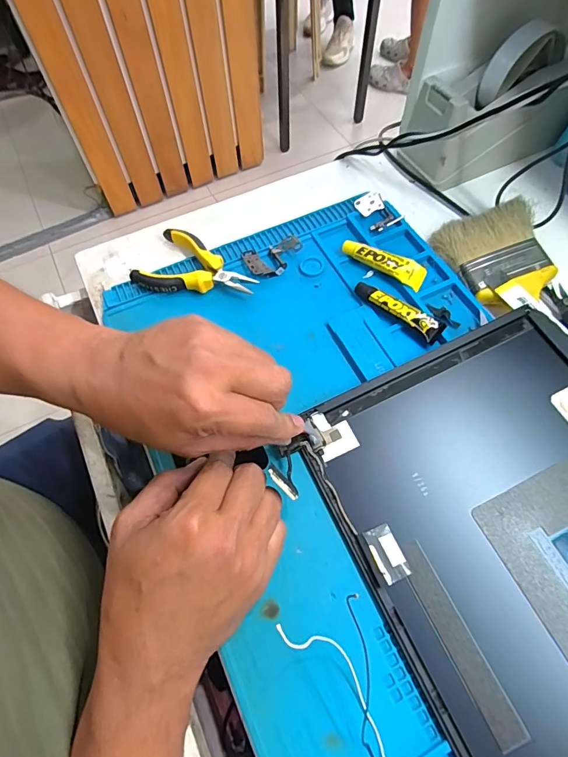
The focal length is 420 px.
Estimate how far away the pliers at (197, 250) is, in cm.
41.1
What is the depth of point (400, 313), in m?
0.376
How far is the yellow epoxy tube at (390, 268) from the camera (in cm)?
40.7
